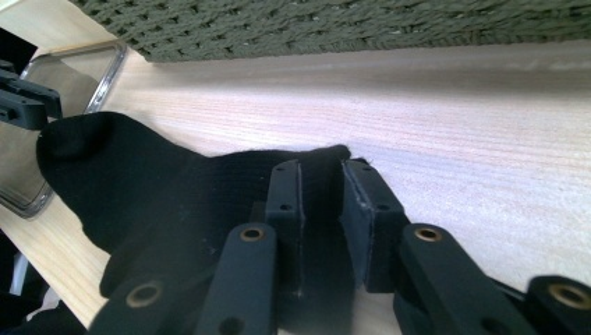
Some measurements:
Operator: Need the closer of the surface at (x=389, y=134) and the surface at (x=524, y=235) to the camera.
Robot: the surface at (x=524, y=235)
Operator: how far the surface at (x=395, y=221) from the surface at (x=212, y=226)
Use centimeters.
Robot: about 11 centimetres
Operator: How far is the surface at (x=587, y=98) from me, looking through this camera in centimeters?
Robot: about 11 centimetres
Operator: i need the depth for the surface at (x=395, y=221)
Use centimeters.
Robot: about 7 centimetres
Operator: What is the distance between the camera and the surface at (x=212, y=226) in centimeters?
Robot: about 16 centimetres
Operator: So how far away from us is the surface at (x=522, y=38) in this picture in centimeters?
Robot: about 12 centimetres
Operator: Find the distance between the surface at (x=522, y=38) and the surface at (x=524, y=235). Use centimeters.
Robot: about 8 centimetres
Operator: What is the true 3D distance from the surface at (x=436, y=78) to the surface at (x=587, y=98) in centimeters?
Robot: about 5 centimetres
